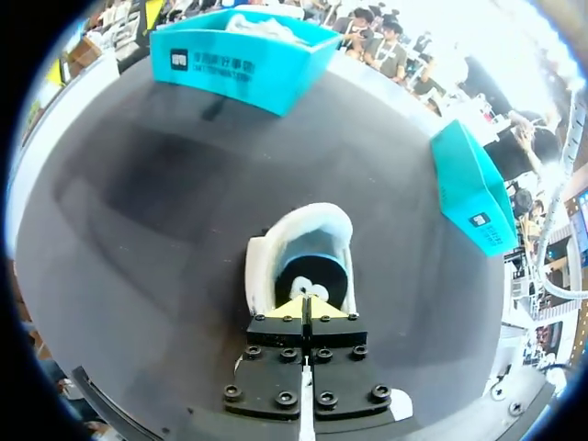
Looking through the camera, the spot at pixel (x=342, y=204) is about 29 centimeters away.
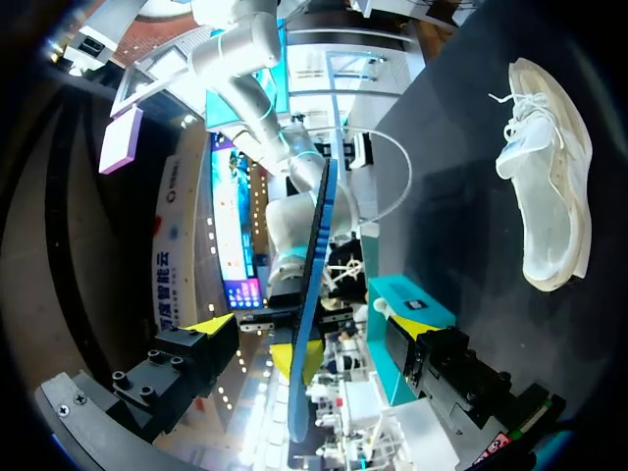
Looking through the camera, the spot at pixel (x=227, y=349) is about 9 centimeters away.
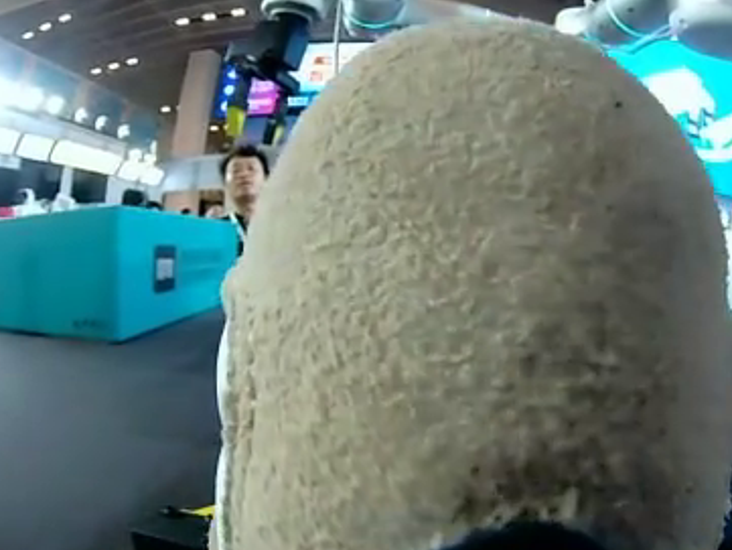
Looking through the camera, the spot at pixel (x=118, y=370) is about 31 centimeters away.
